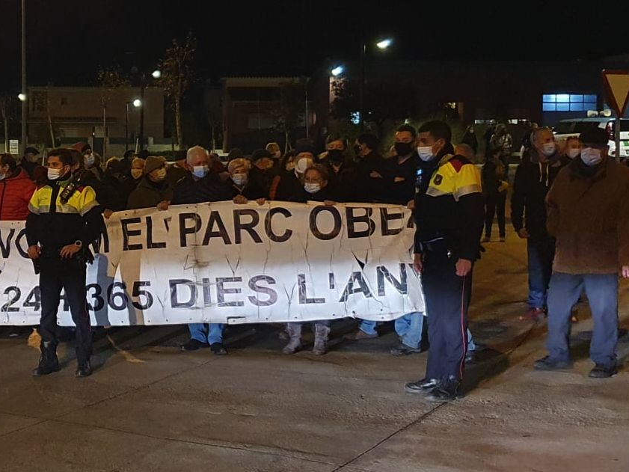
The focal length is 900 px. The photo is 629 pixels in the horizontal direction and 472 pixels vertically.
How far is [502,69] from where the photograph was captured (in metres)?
53.1

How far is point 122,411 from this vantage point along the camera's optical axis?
20.6 ft

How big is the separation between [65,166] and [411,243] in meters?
3.00

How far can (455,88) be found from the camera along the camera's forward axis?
5335cm

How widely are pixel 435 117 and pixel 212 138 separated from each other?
27.0 m

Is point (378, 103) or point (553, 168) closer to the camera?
point (553, 168)

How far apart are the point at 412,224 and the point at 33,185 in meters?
3.76

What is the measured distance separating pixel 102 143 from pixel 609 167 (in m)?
66.8

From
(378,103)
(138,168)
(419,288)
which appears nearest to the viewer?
(419,288)

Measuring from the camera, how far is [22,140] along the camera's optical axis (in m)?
30.9

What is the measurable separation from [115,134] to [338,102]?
118 ft

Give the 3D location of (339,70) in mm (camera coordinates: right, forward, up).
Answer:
(1274, 45053, 8291)

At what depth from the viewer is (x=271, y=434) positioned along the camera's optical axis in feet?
18.8

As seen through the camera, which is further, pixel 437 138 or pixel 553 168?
pixel 553 168

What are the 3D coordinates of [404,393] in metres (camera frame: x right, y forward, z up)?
(0.66, 6.59, -1.15)

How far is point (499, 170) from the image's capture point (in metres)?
14.6

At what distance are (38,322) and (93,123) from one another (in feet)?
236

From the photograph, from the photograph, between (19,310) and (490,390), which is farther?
(19,310)

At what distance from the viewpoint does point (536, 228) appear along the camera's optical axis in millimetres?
9011

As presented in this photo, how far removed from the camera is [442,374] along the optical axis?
21.1 ft

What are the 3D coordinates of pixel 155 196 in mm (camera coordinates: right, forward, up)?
(-1568, 8835, 392)

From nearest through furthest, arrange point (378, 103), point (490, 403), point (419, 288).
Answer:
point (490, 403) < point (419, 288) < point (378, 103)

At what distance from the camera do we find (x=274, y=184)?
8836 millimetres
